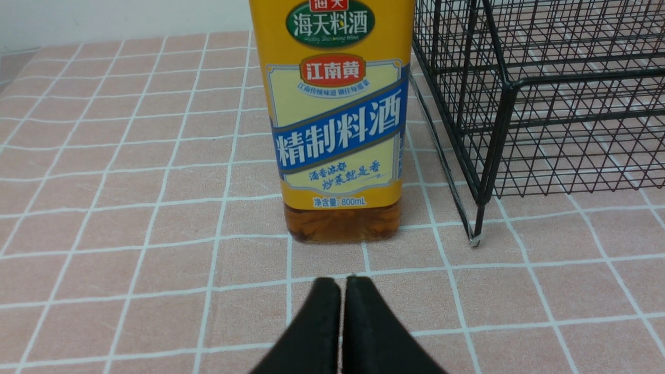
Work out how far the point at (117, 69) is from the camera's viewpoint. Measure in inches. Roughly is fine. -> 19 inches.
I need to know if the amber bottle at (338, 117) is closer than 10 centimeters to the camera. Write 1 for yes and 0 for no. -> 0
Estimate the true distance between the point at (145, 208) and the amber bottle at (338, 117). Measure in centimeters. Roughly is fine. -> 17 centimeters.
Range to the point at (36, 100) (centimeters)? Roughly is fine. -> 45 centimeters.
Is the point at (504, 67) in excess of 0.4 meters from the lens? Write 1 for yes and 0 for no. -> 0
